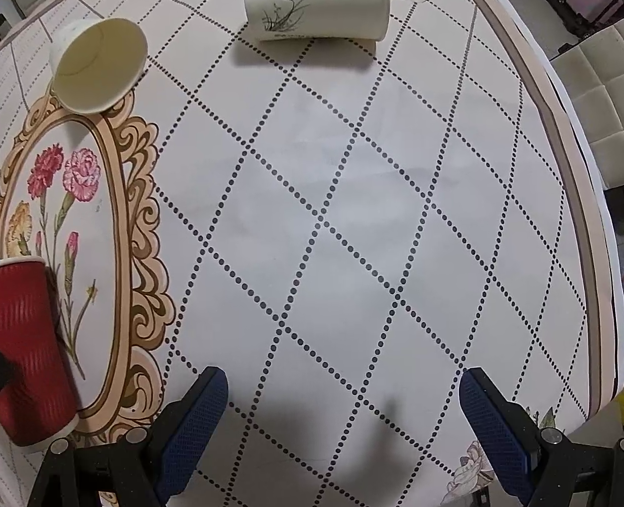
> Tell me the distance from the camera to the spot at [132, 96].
18.3 centimeters
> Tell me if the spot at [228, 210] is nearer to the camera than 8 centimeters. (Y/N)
N
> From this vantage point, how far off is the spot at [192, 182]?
17.7 centimeters
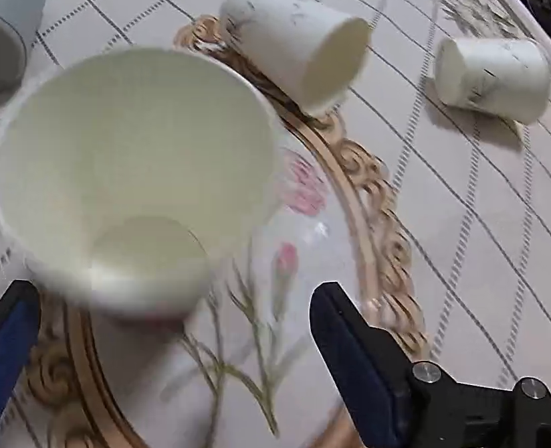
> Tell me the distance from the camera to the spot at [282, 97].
27.9 centimeters
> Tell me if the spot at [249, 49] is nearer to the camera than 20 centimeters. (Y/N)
N
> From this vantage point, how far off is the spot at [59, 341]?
17.7 centimeters
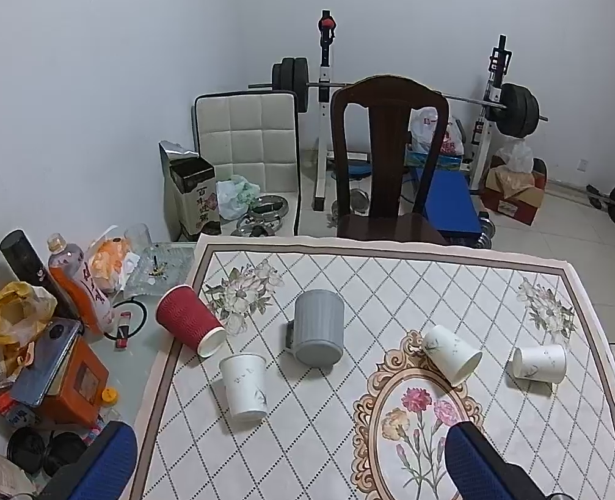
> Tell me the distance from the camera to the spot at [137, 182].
101.9 centimeters
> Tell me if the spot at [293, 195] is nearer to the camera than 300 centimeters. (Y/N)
Y
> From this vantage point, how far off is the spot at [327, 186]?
238.1 centimeters
